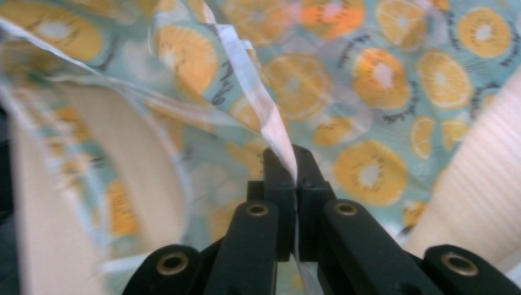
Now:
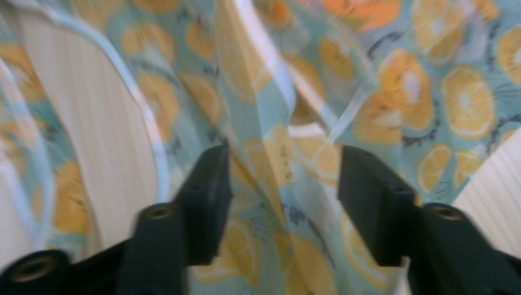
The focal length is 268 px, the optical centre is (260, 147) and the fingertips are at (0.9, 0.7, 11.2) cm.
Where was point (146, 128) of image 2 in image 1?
[162, 143]
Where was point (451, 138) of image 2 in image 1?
[434, 110]
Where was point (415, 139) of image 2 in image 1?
[397, 116]
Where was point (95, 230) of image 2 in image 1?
[144, 231]
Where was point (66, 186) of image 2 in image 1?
[116, 199]
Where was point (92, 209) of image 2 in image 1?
[140, 213]
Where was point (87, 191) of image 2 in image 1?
[135, 200]
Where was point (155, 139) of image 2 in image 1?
[170, 151]
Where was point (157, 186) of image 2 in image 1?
[181, 187]
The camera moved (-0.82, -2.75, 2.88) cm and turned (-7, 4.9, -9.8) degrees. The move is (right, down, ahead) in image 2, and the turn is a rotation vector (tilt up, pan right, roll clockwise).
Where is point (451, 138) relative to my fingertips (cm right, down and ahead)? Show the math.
In image 1: (434, 110)
Lens distortion: small
Corrected for the turn = (434, 110) rotated by (7, -4.9, 9.8) degrees = (412, 106)
Disparity in x = 412 − 451 = -39 px
Pixels from centre = 412 − 260 = 152 px
Depth = (focal length × move right − pixels from centre × move ahead) ÷ disparity = (268 × (-0.82) − 152 × 2.88) ÷ (-39) = (-219.76 − 437.76) ÷ (-39) = -657.52 ÷ (-39) = 16.9 cm
Right of the camera ≈ 12.2 cm
Down from the camera ≈ -0.6 cm
Offset = (right, down, depth) − fingertips = (12.2, -0.6, 16.9) − (0.9, 0.7, 11.2) = (11.3, -1.3, 5.7) cm
Between the fingers? no
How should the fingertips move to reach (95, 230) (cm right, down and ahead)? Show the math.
In image 1: (144, 231)
Lens distortion: small
Corrected for the turn = (144, 231) rotated by (7, -4.9, 9.8) degrees = (109, 176)
Disparity in y = 176 − 230 = -54 px
Pixels from centre = 176 − 147 = 29 px
Depth = (focal length × move down − pixels from centre × move ahead) ÷ disparity = (268 × (-2.75) − 29 × 2.88) ÷ (-54) = (-737 − 83.52) ÷ (-54) = -820.52 ÷ (-54) = 15.2 cm
Right of the camera = (x − centre x) × depth ÷ focal length = (95 − 260) × 15.2 ÷ 268 = -9.4 cm
Down from the camera = (y − centre y) × depth ÷ focal length = (230 − 147) × 15.2 ÷ 268 = 4.7 cm
Offset = (right, down, depth) − fingertips = (-9.4, 4.7, 15.2) − (0.9, 0.7, 11.2) = (-10.3, 4.0, 4.0) cm
Between the fingers? no
